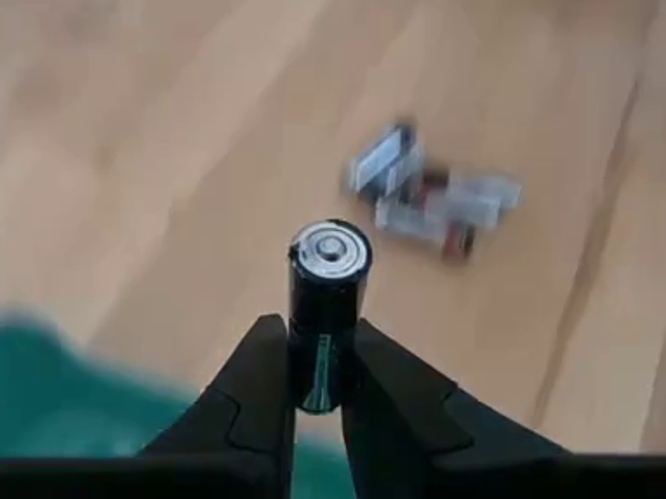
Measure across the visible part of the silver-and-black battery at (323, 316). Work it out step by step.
Physical size ≈ 1.0 cm
Opposite edges: (291, 316), (359, 316)
Size in the image = 359 - 291 = 68 px
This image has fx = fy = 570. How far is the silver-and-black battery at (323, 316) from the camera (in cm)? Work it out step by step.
Depth = focal length · physical size / size in the image = 570 · 1.0 / 68 = 8.4 cm
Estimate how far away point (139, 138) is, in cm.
30.1
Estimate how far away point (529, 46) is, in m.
0.351
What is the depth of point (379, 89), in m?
0.327
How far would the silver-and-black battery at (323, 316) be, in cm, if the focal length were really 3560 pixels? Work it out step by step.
Depth = focal length · physical size / size in the image = 3560 · 1.0 / 68 = 52.4 cm
